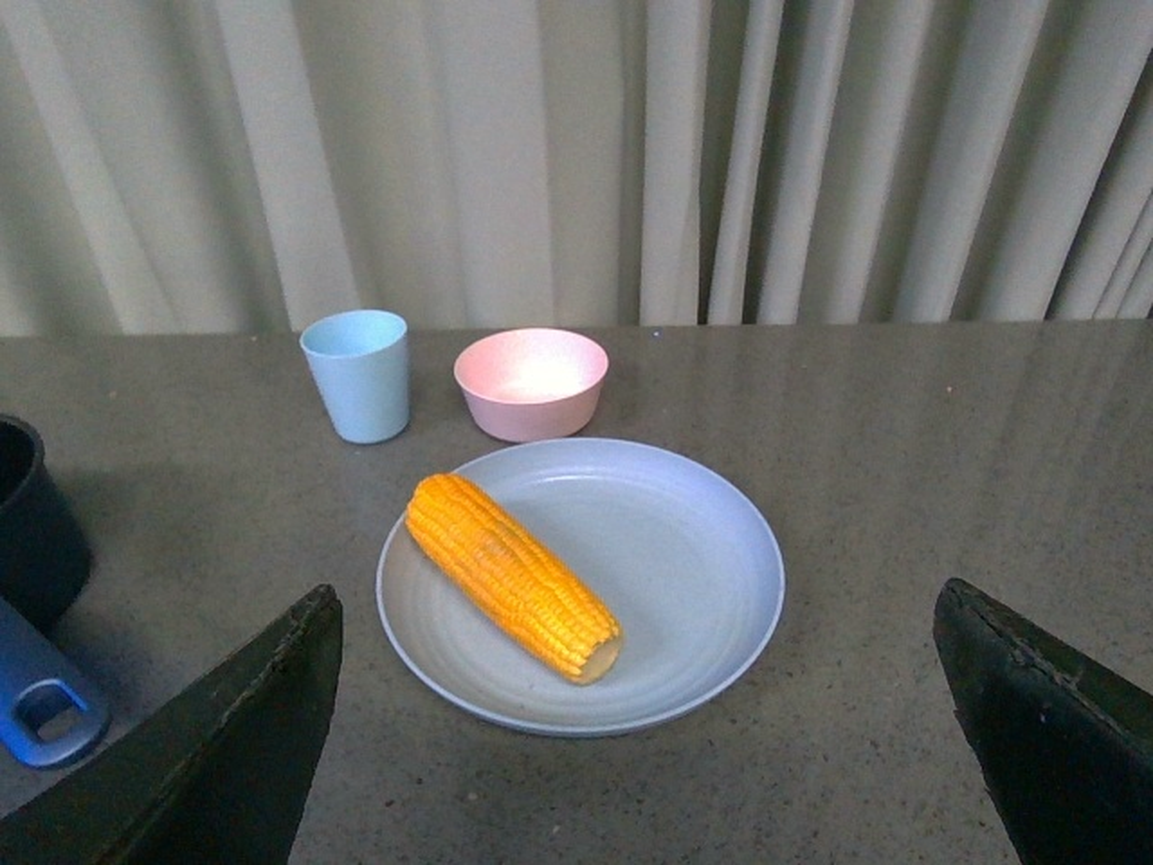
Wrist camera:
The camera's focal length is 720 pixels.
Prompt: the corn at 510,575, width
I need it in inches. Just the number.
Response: 1.8

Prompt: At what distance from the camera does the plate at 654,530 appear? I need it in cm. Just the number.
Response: 45.6

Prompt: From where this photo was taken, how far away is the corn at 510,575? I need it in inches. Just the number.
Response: 14.6

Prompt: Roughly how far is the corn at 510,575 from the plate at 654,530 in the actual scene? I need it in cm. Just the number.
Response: 12.0

